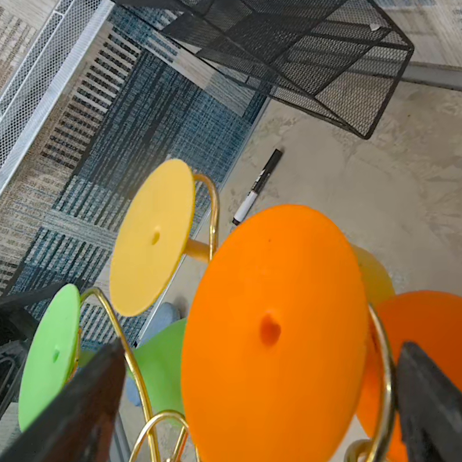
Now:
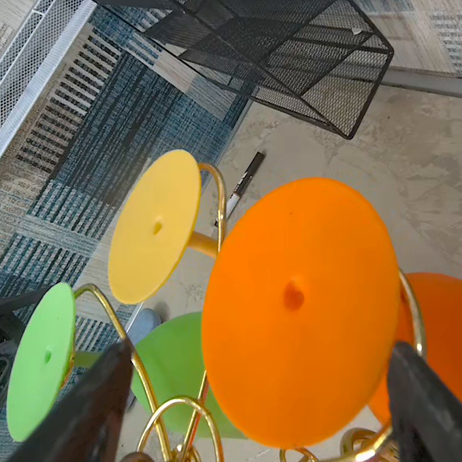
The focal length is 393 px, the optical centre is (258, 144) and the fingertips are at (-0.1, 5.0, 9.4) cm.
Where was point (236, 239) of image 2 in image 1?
[218, 264]
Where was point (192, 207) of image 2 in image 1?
[187, 219]
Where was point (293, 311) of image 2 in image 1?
[269, 345]
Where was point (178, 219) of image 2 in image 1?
[174, 231]
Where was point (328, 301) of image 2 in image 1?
[302, 338]
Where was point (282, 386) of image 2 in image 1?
[259, 422]
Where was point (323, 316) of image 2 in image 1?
[296, 354]
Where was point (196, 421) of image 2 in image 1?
[184, 438]
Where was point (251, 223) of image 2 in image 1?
[232, 248]
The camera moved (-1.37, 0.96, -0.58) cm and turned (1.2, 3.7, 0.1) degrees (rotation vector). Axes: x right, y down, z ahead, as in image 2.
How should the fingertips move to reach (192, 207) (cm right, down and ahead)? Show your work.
In image 1: (187, 219)
Lens distortion: small
Corrected for the turn = (187, 219) rotated by (-1.2, -3.7, -0.1) degrees = (160, 229)
Shift in x = 160 − 192 = -32 px
Pixels from centre = 160 − 258 = -98 px
Depth = (focal length × move right − pixels from centre × move ahead) ÷ shift = (393 × (-1.37) − (-98) × (-0.58)) ÷ (-32) = (-538.41 − 56.84) ÷ (-32) = -595.25 ÷ (-32) = 18.6 cm
Right of the camera ≈ -3.1 cm
Down from the camera ≈ 2.8 cm
Offset = (right, down, depth) − fingertips = (-3.1, 2.8, 18.6) − (-0.1, 5.0, 9.4) = (-3.0, -2.2, 9.2) cm
If I closed now, would that point be between the fingertips? no
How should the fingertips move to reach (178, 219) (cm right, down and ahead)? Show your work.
In image 1: (174, 231)
Lens distortion: small
Corrected for the turn = (174, 231) rotated by (-1.2, -3.7, -0.1) degrees = (147, 241)
Shift in x = 147 − 178 = -31 px
Pixels from centre = 147 − 258 = -111 px
Depth = (focal length × move right − pixels from centre × move ahead) ÷ shift = (393 × (-1.37) − (-111) × (-0.58)) ÷ (-31) = (-538.41 − 64.38) ÷ (-31) = -602.79 ÷ (-31) = 19.4 cm
Right of the camera ≈ -4.0 cm
Down from the camera ≈ 3.5 cm
Offset = (right, down, depth) − fingertips = (-4.0, 3.5, 19.4) − (-0.1, 5.0, 9.4) = (-3.9, -1.5, 10.0) cm
If I closed now, would that point be between the fingertips? no
